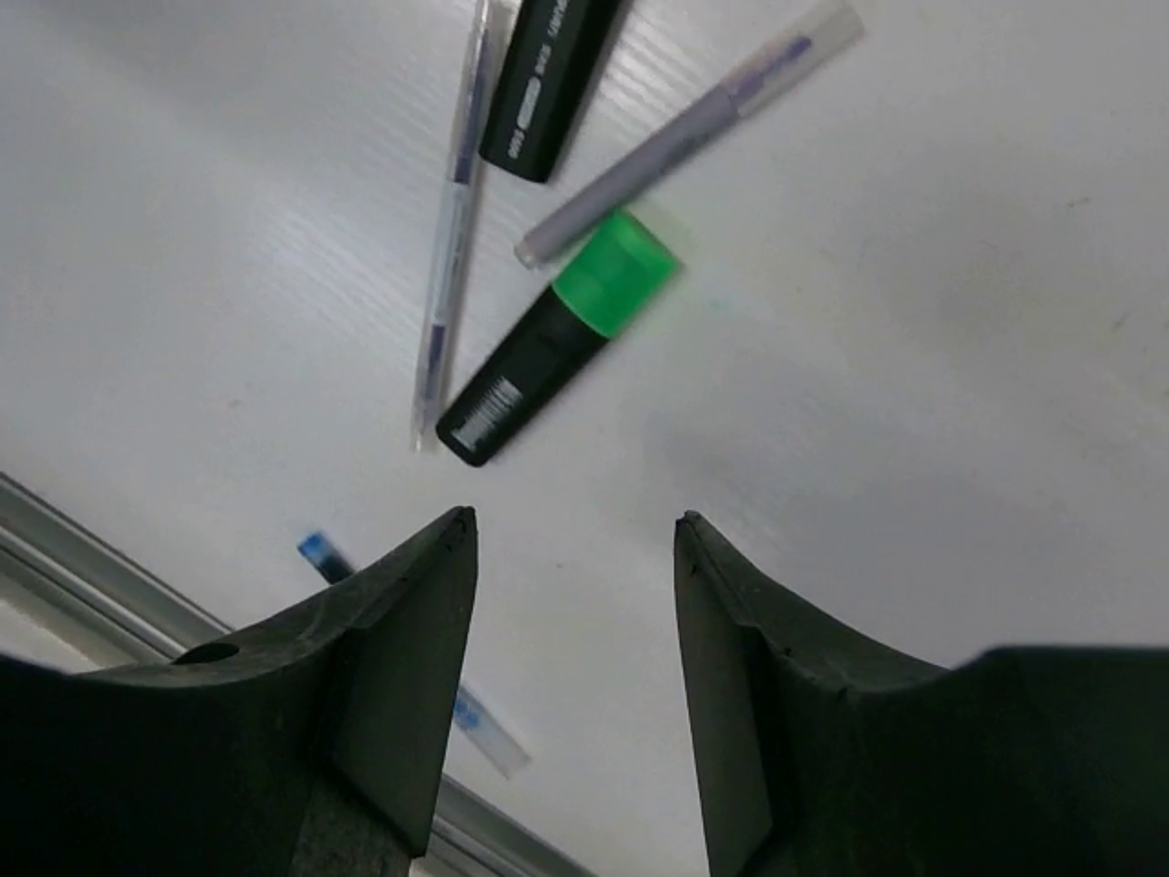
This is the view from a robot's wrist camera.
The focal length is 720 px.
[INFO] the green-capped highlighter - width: 1.0 inches.
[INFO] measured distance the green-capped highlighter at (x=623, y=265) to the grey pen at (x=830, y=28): 3.4 inches.
